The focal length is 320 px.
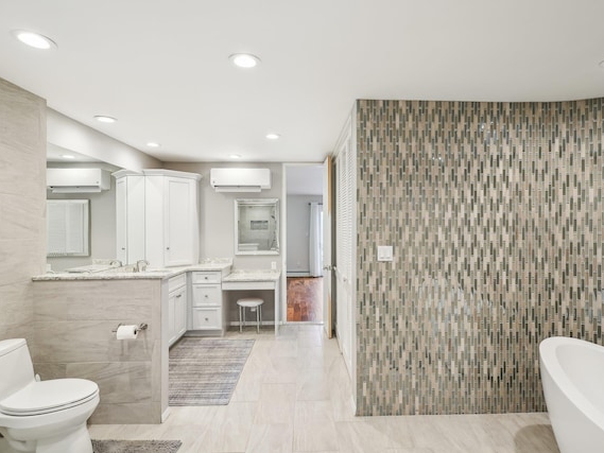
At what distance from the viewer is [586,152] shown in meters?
2.37

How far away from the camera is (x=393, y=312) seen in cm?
246

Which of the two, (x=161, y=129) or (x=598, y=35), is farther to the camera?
(x=161, y=129)

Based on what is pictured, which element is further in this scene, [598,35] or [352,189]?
[352,189]

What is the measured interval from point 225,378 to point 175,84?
2.61 metres

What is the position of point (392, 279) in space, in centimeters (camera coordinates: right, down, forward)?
(69, 41, 246)

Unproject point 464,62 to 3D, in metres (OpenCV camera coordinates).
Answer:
(0.94, -0.95, 1.85)

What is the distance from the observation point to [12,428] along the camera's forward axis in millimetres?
1788

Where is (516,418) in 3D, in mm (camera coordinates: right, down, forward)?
(1609, 1440, 2374)

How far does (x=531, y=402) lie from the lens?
2.44 meters

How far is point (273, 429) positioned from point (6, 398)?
5.34 feet

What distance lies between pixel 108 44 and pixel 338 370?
317cm

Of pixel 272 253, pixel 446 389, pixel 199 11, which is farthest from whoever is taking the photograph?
pixel 272 253

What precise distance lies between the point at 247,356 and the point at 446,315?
7.33 ft

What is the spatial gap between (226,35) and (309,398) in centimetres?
269

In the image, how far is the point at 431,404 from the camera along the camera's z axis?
2.45m

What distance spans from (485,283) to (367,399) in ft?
4.16

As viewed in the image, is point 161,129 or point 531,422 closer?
point 531,422

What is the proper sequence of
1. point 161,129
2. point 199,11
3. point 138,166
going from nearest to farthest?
point 199,11 < point 161,129 < point 138,166

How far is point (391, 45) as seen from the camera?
1689 mm

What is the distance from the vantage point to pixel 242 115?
2760 mm

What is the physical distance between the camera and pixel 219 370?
10.9 feet

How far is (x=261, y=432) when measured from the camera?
2.31 meters
